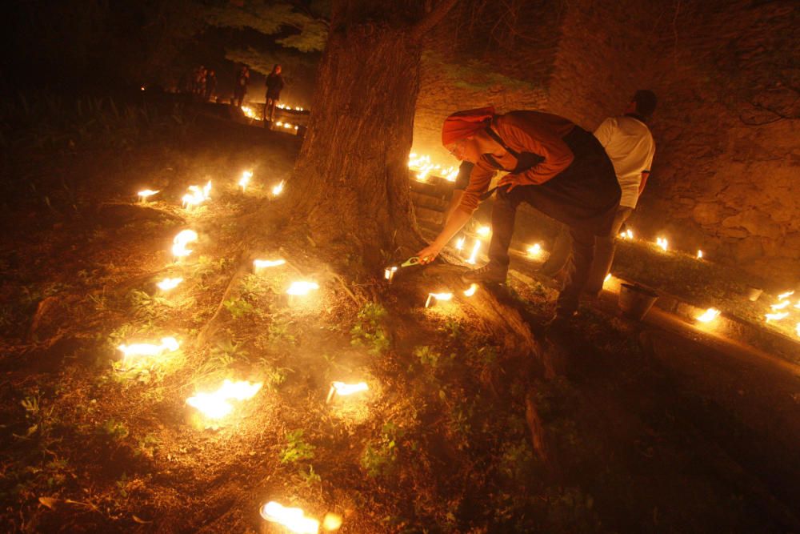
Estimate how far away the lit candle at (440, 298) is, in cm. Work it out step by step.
Edge pixels: (424, 305), (452, 295)
Physical size ≈ 34.0 cm
Size in the image = √((452 - 424)² + (305 - 295)²) = 30 px
Focal length ≈ 380 px
Depth = focal length · physical size / size in the image = 380 · 34.0 / 30 = 430.7 cm
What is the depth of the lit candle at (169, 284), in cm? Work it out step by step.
Edge pixels: (157, 287), (182, 278)
Physical size ≈ 27.9 cm
Size in the image = √((182 - 157)² + (287 - 278)²) = 27 px
Depth = focal length · physical size / size in the image = 380 · 27.9 / 27 = 392.7 cm
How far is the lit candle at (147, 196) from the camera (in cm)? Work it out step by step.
Edge pixels: (140, 201), (158, 190)
Physical size ≈ 33.1 cm
Size in the image = √((158 - 140)² + (201 - 190)²) = 21 px
Depth = focal length · physical size / size in the image = 380 · 33.1 / 21 = 599.0 cm
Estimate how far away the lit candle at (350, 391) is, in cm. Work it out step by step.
Edge pixels: (326, 399), (369, 386)
Physical size ≈ 36.1 cm
Size in the image = √((369 - 326)² + (399 - 386)²) = 45 px
Depth = focal length · physical size / size in the image = 380 · 36.1 / 45 = 304.8 cm
